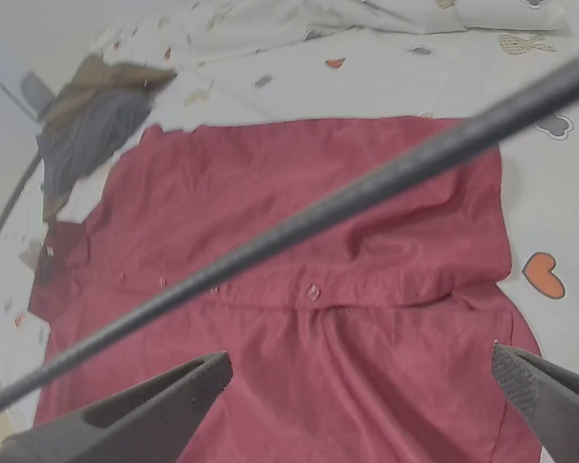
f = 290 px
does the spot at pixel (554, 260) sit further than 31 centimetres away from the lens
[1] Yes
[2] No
[2] No
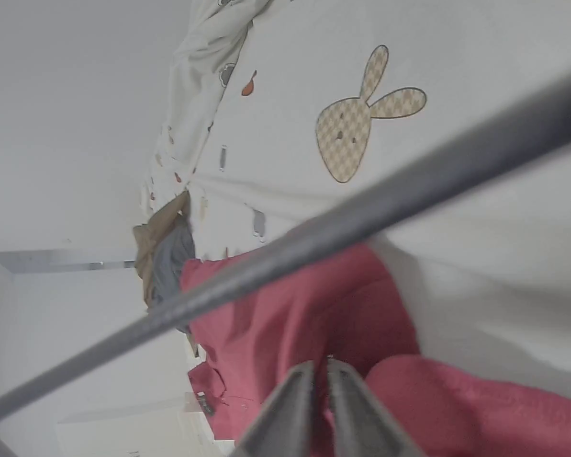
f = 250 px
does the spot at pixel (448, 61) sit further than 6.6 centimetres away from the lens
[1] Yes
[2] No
[1] Yes
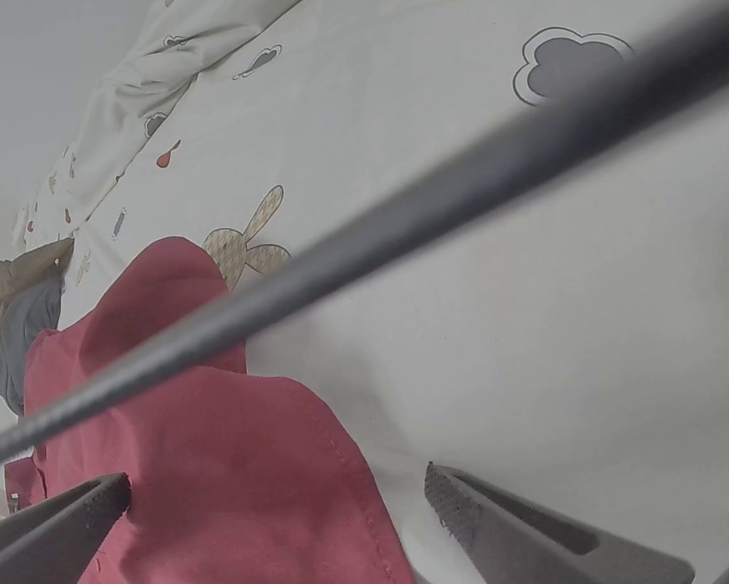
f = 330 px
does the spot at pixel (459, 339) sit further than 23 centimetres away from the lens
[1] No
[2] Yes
[1] No
